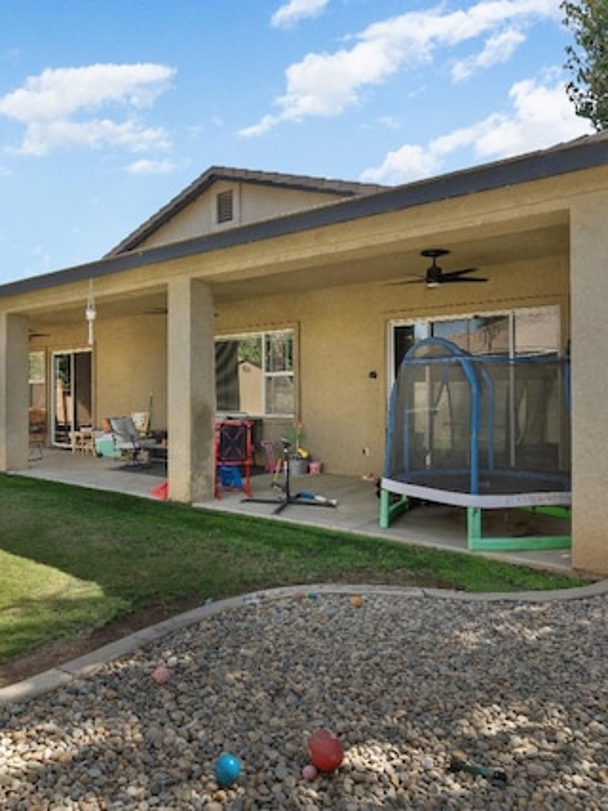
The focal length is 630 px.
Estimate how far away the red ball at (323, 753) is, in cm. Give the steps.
Opposite edges: (325, 728), (325, 773)
Actual span ≈ 16.2 cm
Span in pixels = 773 − 728 = 45 px
Distance from the camera = focal length × actual span ÷ span in pixels = 630 × 16.2 ÷ 45 = 226.8 cm
